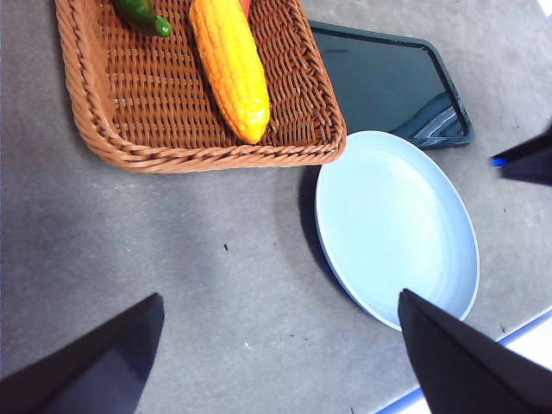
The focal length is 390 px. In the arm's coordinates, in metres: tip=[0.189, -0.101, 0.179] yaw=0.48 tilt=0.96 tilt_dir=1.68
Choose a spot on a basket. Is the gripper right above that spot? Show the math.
Basket: at (94, 129)
Going straight down, the gripper lands at: (170, 365)
Gap right in the image ≈ -0.072 m
Gap up in the image ≈ 0.107 m
Image right, in the arm's axes = (cos(yaw), sin(yaw)) = (cos(0.48), sin(0.48)) = (0.887, 0.462)
Image up, in the arm's axes = (-sin(yaw), cos(yaw)) = (-0.462, 0.887)
Move = gap right × image right + gap up × image up = -0.072 × (0.887, 0.462) + 0.107 × (-0.462, 0.887) = (-0.113, 0.062) m
Goal = tip + move = (0.189, -0.101) + (-0.113, 0.062) = (0.076, -0.039) m
Distance to move = √((-0.113)² + 0.062²) = 0.129 m
Lined up (within 0.02 m)? 0.129 ≥ 0.02, so no
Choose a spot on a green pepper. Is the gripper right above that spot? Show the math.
Green pepper: at (143, 13)
Going straight down, the gripper lands at: (170, 365)
Gap right in the image ≈ -0.063 m
Gap up in the image ≈ 0.232 m
Image right, in the arm's axes = (cos(yaw), sin(yaw)) = (cos(0.48), sin(0.48)) = (0.887, 0.462)
Image up, in the arm's axes = (-sin(yaw), cos(yaw)) = (-0.462, 0.887)
Move = gap right × image right + gap up × image up = -0.063 × (0.887, 0.462) + 0.232 × (-0.462, 0.887) = (-0.163, 0.177) m
Goal = tip + move = (0.189, -0.101) + (-0.163, 0.177) = (0.026, 0.076) m
Distance to move = √((-0.163)² + 0.177²) = 0.241 m
Lined up (within 0.02 m)? 0.241 ≥ 0.02, so no
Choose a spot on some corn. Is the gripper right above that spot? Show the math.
Corn: at (230, 64)
Going straight down, the gripper lands at: (170, 365)
Gap right in the image ≈ 0.005 m
Gap up in the image ≈ 0.213 m
Image right, in the arm's axes = (cos(yaw), sin(yaw)) = (cos(0.48), sin(0.48)) = (0.887, 0.462)
Image up, in the arm's axes = (-sin(yaw), cos(yaw)) = (-0.462, 0.887)
Move = gap right × image right + gap up × image up = 0.005 × (0.887, 0.462) + 0.213 × (-0.462, 0.887) = (-0.094, 0.191) m
Goal = tip + move = (0.189, -0.101) + (-0.094, 0.191) = (0.095, 0.090) m
Distance to move = √((-0.094)² + 0.191²) = 0.213 m
Lined up (within 0.02 m)? 0.213 ≥ 0.02, so no
